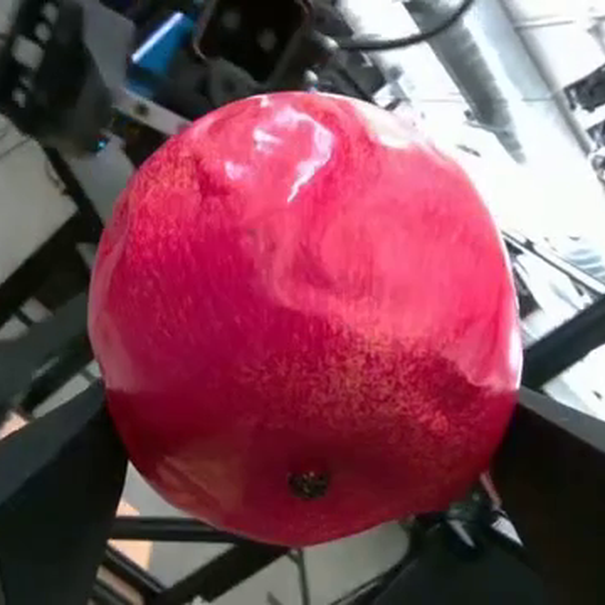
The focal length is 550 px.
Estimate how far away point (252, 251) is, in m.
0.073
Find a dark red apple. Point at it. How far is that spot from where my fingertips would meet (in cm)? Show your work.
Where the fingertips would meet: pixel (301, 402), depth ≈ 11.0 cm
Dark red apple: pixel (305, 328), depth ≈ 7.3 cm
Forward = object depth − fingertip depth = 7.3 − 11.0 = -3.7 cm
Right of the fingertips ≈ -0.3 cm
Down from the fingertips ≈ -1.6 cm
Distance = √(forward² + right² + down²) = √((-3.7)² + (-0.3)² + (-1.6)²) = 4.0 cm
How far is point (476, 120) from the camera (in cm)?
418.0
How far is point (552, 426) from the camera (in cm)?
8.1
